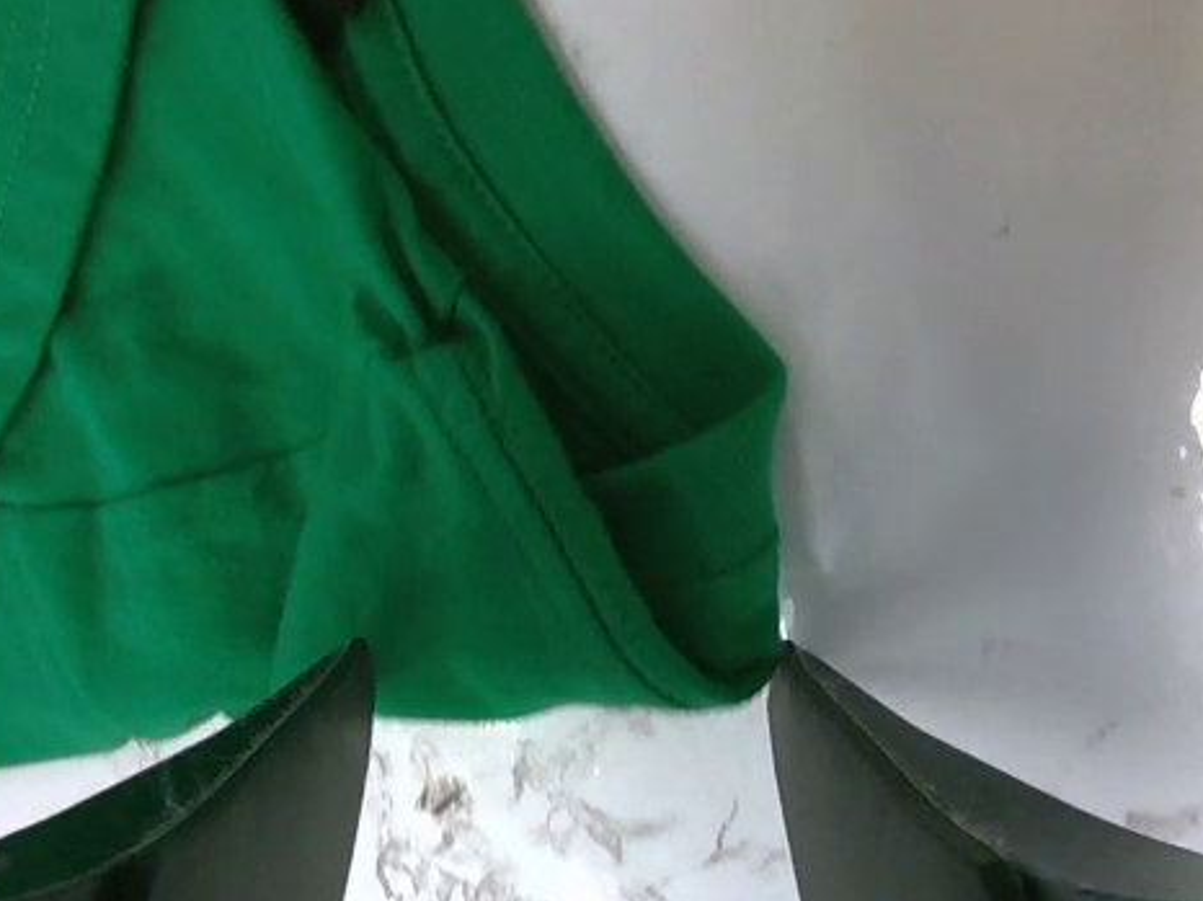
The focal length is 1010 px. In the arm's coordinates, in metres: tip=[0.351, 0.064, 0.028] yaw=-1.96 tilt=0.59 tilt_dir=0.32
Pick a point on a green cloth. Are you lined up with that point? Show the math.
Green cloth: pixel (205, 352)
Going straight down, the gripper lands at: (570, 672)
Offset right in the picture ~ -0.063 m
Offset up in the picture ~ 0.041 m
Picture right, in the arm's axes = (cos(yaw), sin(yaw)) = (cos(-1.96), sin(-1.96)) = (-0.379, -0.925)
Picture up, in the arm's axes = (-sin(yaw), cos(yaw)) = (0.925, -0.379)
Move = offset right * picture right + offset up * picture up = -0.063 * (-0.379, -0.925) + 0.041 * (0.925, -0.379) = (0.062, 0.043) m
Target = tip + move = (0.351, 0.064) + (0.062, 0.043) = (0.413, 0.107) m
Length of the move = sqrt(0.062**2 + 0.043**2) = 0.075 m
Lined up (within 0.02 m)? 0.075 >= 0.02, so no
